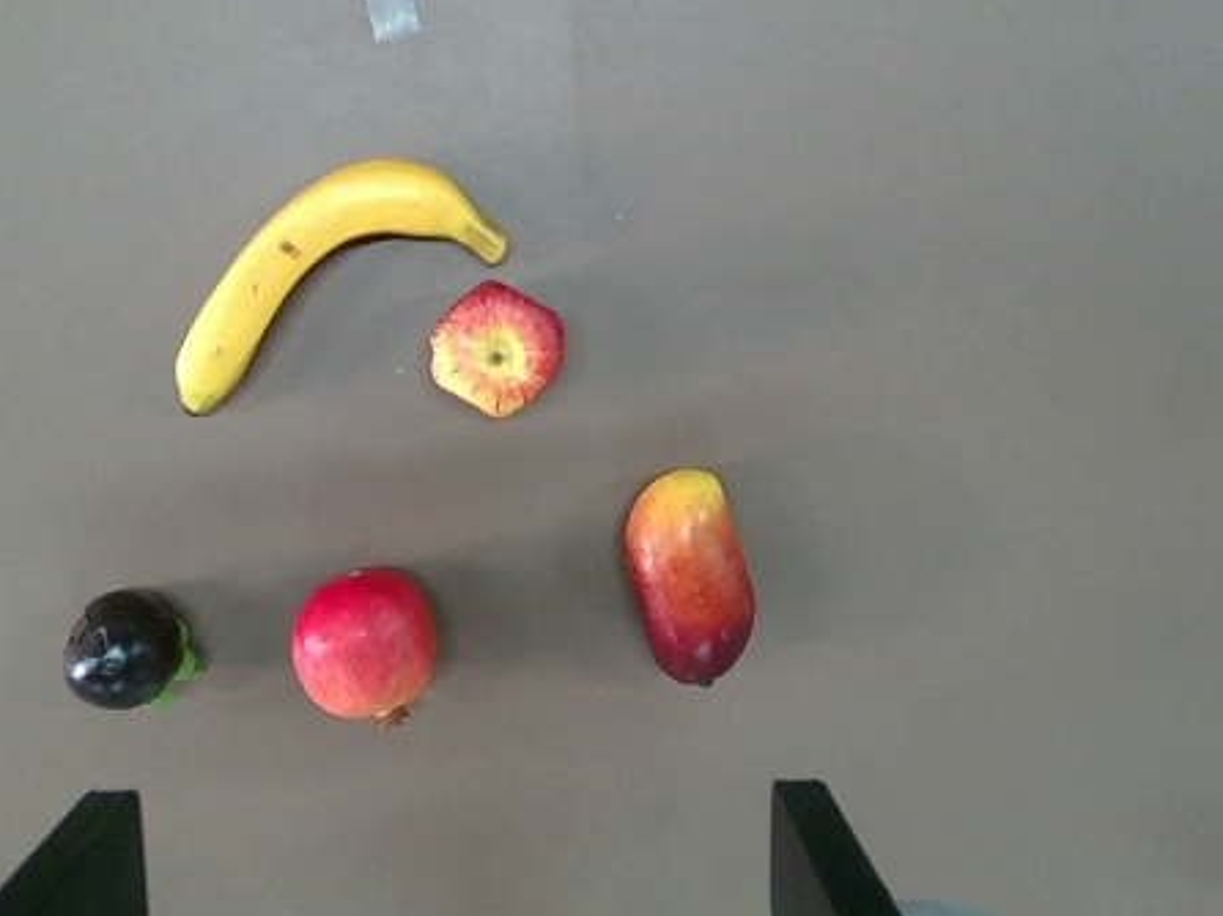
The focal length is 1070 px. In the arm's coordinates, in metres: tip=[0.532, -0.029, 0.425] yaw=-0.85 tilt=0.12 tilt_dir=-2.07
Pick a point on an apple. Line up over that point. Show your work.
Apple: at (497, 349)
Going straight down, the gripper lands at: (479, 382)
Offset right in the image ≈ 0.010 m
Offset up in the image ≈ 0.016 m
Image right, in the arm's axes = (cos(yaw), sin(yaw)) = (cos(-0.85), sin(-0.85)) = (0.660, -0.751)
Image up, in the arm's axes = (-sin(yaw), cos(yaw)) = (0.751, 0.660)
Move = offset right · image right + offset up · image up = 0.010 · (0.660, -0.751) + 0.016 · (0.751, 0.660) = (0.019, 0.003) m
Goal = tip + move = (0.532, -0.029) + (0.019, 0.003) = (0.551, -0.026) m
Distance to move = √(0.019² + 0.003²) = 0.019 m
Already lined up (within 0.02 m)? 0.019 < 0.02, so yes
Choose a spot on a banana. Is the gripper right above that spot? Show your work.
Banana: at (283, 250)
Going straight down, the gripper lands at: (479, 382)
Offset right in the image ≈ -0.097 m
Offset up in the image ≈ 0.065 m
Image right, in the arm's axes = (cos(yaw), sin(yaw)) = (cos(-0.85), sin(-0.85)) = (0.660, -0.751)
Image up, in the arm's axes = (-sin(yaw), cos(yaw)) = (0.751, 0.660)
Move = offset right · image right + offset up · image up = -0.097 · (0.660, -0.751) + 0.065 · (0.751, 0.660) = (-0.015, 0.116) m
Goal = tip + move = (0.532, -0.029) + (-0.015, 0.116) = (0.517, 0.087) m
Distance to move = √((-0.015)² + 0.116²) = 0.117 m
Lined up (within 0.02 m)? 0.117 ≥ 0.02, so no
